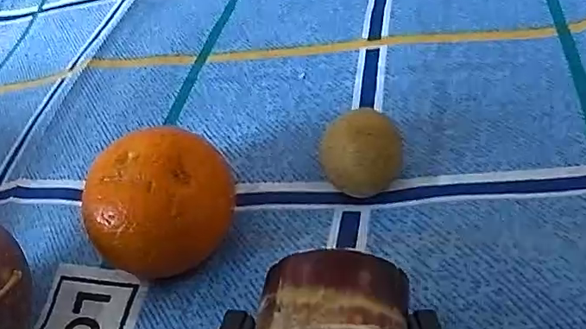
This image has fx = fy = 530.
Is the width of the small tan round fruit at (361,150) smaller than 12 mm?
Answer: no
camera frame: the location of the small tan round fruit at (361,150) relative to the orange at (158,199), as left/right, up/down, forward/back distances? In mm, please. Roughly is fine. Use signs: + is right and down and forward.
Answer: [55, -14, 15]
